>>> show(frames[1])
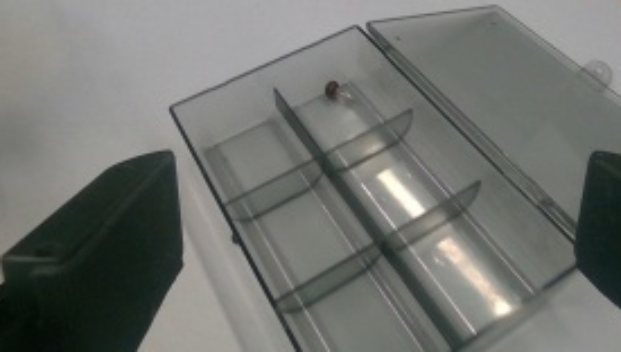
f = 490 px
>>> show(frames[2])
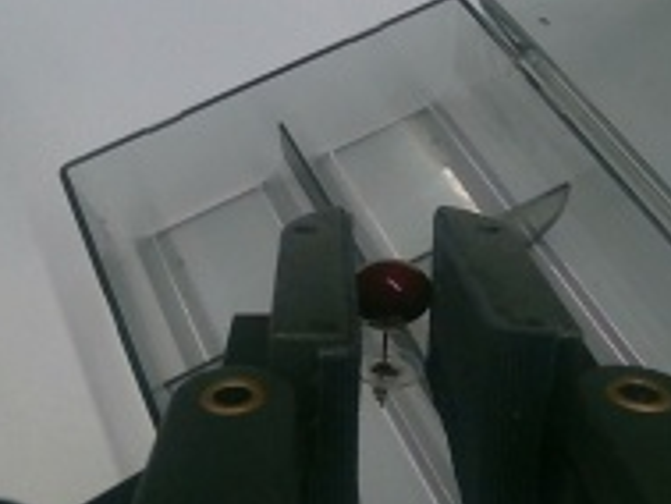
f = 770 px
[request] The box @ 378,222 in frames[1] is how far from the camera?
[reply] Depth: 0.265 metres.
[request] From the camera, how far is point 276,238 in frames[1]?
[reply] It's roughly 0.270 metres from the lens.
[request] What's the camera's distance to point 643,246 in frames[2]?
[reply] Roughly 0.191 metres from the viewpoint.
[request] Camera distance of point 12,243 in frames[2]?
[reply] Its depth is about 0.247 metres.
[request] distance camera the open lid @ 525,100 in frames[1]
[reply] I'd say 0.309 metres.
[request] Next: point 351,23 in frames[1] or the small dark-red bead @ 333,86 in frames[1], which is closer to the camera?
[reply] It looks like the small dark-red bead @ 333,86 in frames[1] is nearer.
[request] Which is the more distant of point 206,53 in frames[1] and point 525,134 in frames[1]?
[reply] The more distant is point 206,53 in frames[1].
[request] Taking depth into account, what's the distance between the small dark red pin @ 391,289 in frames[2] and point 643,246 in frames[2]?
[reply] Roughly 0.123 metres.
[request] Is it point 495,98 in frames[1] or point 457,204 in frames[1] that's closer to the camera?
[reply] Point 457,204 in frames[1] is closest.
